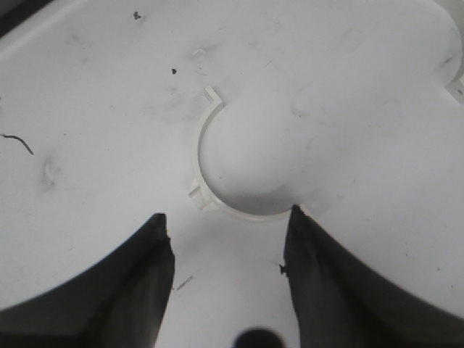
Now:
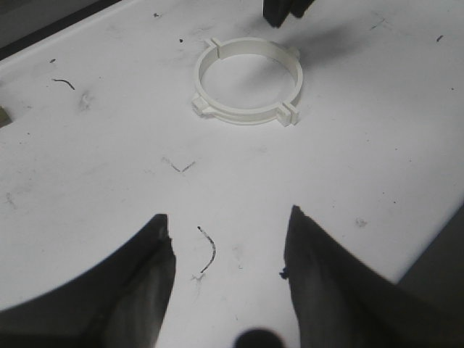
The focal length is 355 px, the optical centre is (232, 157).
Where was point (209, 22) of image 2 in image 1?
[215, 35]
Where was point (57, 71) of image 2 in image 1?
[6, 120]
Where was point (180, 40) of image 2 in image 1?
[173, 71]
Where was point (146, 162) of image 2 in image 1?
hidden
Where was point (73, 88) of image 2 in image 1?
[31, 152]
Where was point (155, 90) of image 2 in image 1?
[140, 160]
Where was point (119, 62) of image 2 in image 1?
[89, 108]
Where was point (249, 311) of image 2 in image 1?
out of view
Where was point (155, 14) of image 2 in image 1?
[136, 15]
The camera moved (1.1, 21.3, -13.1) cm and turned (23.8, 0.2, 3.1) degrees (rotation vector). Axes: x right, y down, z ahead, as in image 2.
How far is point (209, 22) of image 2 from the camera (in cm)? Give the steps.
Match in image 1: (215, 35)
Lens distortion: small
Without the rotation = (215, 35) rotated by (-23.8, -0.2, -3.1) degrees = (212, 188)
Parallax in y = 188 − 22 = 166 px
Pixels from centre = 188 − 157 = 31 px
Depth = (focal length × move down − pixels from centre × move ahead) / parallax = (355 × 21.3 − 31 × (-13.1)) / 166 = (7561.5 − (-406.1)) / 166 = 7967.6 / 166 = 48.0 cm
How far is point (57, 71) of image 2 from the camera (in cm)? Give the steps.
Match in image 1: (6, 120)
Lens distortion: small
Without the rotation = (6, 120) rotated by (-23.8, -0.2, -3.1) degrees = (-5, 285)
Parallax in y = 285 − 71 = 214 px
Pixels from centre = 285 − 157 = 128 px
Depth = (focal length × move down − pixels from centre × move ahead) / parallax = (355 × 21.3 − 128 × (-13.1)) / 214 = (7561.5 − (-1676.8)) / 214 = 9238.3 / 214 = 43.2 cm
